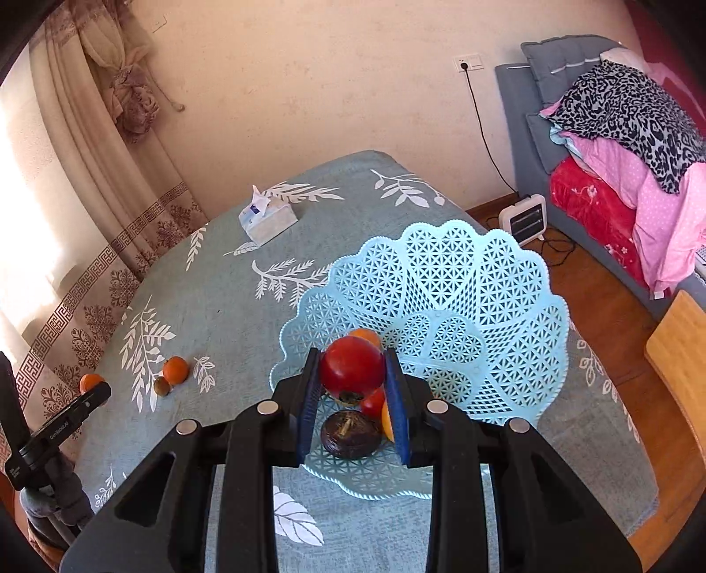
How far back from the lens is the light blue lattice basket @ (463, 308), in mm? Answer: 219 mm
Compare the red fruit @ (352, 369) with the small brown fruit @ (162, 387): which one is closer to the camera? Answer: the red fruit
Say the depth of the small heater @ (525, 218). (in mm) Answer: 1102 mm
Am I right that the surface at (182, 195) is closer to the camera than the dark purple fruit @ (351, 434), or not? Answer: no
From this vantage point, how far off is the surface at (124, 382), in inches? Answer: 14.0 in
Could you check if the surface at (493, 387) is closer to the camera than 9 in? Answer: yes
